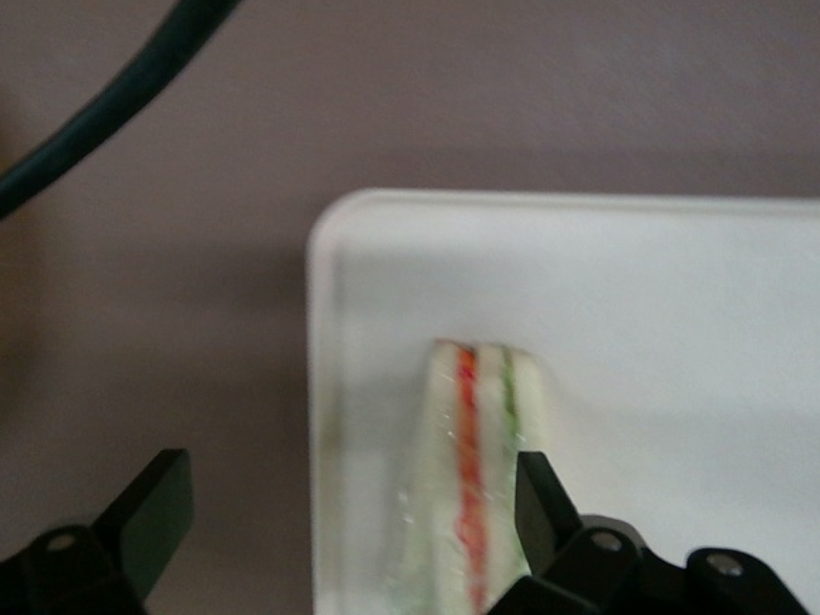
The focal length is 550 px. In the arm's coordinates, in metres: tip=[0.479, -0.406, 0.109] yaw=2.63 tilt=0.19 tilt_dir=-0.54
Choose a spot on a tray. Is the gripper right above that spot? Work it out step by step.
Tray: pixel (680, 303)
Where the gripper would land: (414, 353)
Gap right in the image ≈ 0.118 m
Gap up in the image ≈ 0.029 m
Image right, in the arm's axes = (cos(yaw), sin(yaw)) = (cos(2.63), sin(2.63)) = (-0.872, 0.490)
Image up, in the arm's axes = (-sin(yaw), cos(yaw)) = (-0.490, -0.872)
Move = gap right × image right + gap up × image up = 0.118 × (-0.872, 0.490) + 0.029 × (-0.490, -0.872) = (-0.117, 0.033) m
New position = tip + move = (0.479, -0.406) + (-0.117, 0.033) = (0.362, -0.373) m
Length of the move = √((-0.117)² + 0.033²) = 0.122 m
Lined up (within 0.02 m)? 0.122 ≥ 0.02, so no
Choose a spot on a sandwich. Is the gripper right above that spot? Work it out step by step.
Sandwich: pixel (471, 473)
Where the gripper would land: (414, 353)
Gap right in the image ≈ 0.029 m
Gap up in the image ≈ -0.036 m
Image right, in the arm's axes = (cos(yaw), sin(yaw)) = (cos(2.63), sin(2.63)) = (-0.872, 0.490)
Image up, in the arm's axes = (-sin(yaw), cos(yaw)) = (-0.490, -0.872)
Move = gap right × image right + gap up × image up = 0.029 × (-0.872, 0.490) + (-0.036) × (-0.490, -0.872) = (-0.008, 0.046) m
New position = tip + move = (0.479, -0.406) + (-0.008, 0.046) = (0.471, -0.360) m
Length of the move = √((-0.008)² + 0.046²) = 0.047 m
Lined up (within 0.02 m)? 0.047 ≥ 0.02, so no
